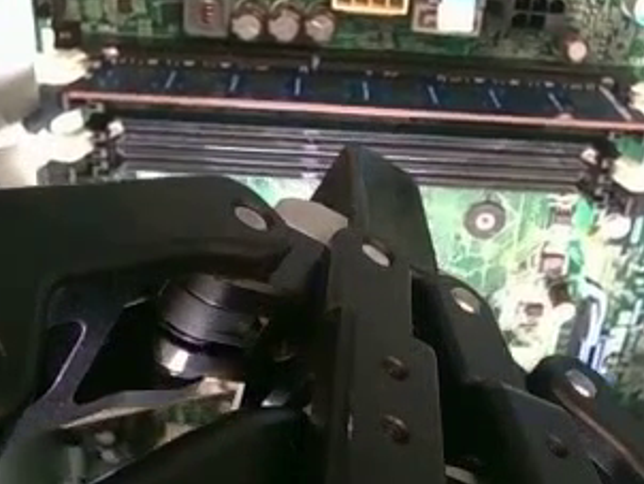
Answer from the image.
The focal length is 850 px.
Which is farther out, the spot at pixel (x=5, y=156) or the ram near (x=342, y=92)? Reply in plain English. In this photo, of the spot at pixel (x=5, y=156) and the ram near (x=342, y=92), the more distant one is the spot at pixel (x=5, y=156).
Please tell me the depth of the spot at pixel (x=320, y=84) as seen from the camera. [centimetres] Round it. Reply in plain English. Measured from the camera, the spot at pixel (x=320, y=84) is 20 cm away.
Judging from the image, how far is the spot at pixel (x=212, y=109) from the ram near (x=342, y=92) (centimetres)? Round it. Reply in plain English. distance from the spot at pixel (x=212, y=109) to the ram near (x=342, y=92) is roughly 4 cm
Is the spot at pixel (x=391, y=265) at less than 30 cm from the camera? Yes.
